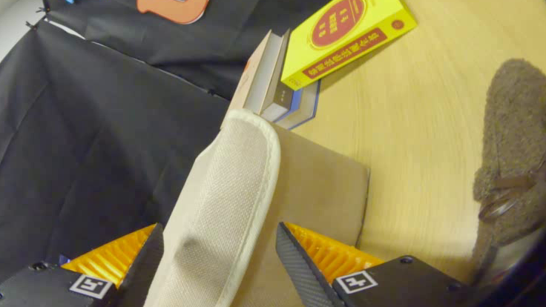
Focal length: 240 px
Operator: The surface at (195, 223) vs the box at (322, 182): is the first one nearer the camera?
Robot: Yes.
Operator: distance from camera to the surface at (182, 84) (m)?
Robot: 0.987
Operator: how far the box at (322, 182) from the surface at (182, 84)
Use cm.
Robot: 98.7
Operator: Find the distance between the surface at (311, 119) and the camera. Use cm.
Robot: 43.5
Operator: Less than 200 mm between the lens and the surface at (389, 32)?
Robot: No.
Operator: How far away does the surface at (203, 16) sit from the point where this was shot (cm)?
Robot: 69.2
